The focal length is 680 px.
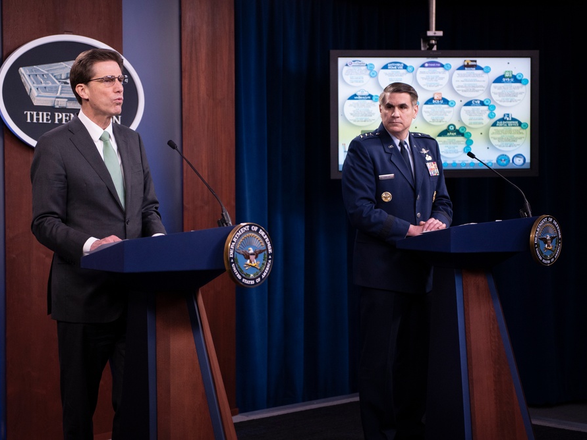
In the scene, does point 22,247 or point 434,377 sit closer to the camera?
point 434,377

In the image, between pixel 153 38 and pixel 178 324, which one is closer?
pixel 178 324

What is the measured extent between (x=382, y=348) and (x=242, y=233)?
136 centimetres

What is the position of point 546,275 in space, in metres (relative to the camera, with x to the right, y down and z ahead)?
(1.63, 0.36, 4.38)

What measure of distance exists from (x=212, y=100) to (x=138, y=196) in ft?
5.08

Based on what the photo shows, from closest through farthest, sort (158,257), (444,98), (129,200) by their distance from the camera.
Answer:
1. (158,257)
2. (129,200)
3. (444,98)

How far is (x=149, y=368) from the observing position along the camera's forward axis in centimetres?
190

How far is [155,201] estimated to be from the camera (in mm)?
2391

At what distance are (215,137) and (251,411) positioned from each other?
5.21ft

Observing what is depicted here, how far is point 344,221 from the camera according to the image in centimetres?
426

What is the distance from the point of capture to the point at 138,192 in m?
2.27

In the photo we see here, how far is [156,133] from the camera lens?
3.56 meters

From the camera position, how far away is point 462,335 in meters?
2.46

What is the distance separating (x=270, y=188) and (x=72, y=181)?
1.99m

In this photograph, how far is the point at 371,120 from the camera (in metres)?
3.89

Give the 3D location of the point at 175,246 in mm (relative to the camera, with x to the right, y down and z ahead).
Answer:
(-313, 71, 1806)

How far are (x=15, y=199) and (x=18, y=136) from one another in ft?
0.96

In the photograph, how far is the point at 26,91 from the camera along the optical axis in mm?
3104

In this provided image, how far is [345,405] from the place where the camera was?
13.3 ft

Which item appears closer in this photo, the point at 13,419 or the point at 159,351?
the point at 159,351

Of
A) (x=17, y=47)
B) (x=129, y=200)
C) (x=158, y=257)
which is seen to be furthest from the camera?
(x=17, y=47)

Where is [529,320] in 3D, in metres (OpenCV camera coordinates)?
(1.53, 0.65, 4.42)

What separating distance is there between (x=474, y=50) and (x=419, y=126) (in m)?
0.59
